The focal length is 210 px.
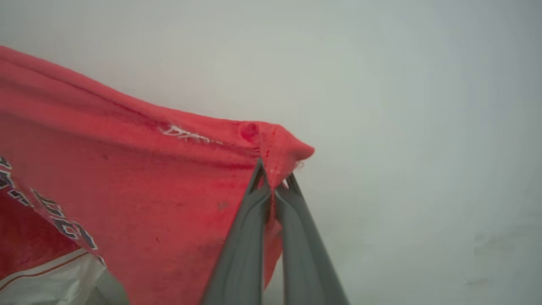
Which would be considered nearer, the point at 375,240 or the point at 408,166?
the point at 408,166

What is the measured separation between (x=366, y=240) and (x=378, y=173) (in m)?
0.108

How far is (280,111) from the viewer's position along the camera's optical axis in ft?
0.728

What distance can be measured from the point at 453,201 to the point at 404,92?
0.529 feet

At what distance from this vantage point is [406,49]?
190mm

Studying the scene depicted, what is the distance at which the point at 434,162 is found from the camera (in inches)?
9.15

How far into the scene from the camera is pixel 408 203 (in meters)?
0.257

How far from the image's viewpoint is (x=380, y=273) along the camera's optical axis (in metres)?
0.311

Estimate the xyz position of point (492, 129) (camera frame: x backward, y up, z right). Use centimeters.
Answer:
(-21.3, 2.2, 23.9)

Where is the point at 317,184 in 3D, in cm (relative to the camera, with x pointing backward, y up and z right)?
(-25.5, -4.3, 5.9)

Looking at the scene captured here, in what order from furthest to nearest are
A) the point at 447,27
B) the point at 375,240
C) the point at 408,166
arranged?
the point at 375,240, the point at 408,166, the point at 447,27

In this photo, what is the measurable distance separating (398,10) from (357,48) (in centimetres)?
4.5

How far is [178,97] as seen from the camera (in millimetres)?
224

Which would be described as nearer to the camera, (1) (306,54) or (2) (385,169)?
(1) (306,54)

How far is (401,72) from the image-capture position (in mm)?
198

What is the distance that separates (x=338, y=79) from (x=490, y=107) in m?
0.163

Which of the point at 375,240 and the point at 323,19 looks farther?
the point at 375,240

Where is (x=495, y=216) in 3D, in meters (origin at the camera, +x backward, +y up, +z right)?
(-0.256, -0.087, 0.294)

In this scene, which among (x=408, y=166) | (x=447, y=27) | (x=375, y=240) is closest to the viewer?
(x=447, y=27)

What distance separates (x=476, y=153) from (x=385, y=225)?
5.22 inches

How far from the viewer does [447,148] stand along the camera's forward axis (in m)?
0.225

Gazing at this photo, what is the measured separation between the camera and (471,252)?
0.927ft

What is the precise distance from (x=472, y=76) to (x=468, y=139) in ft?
0.220
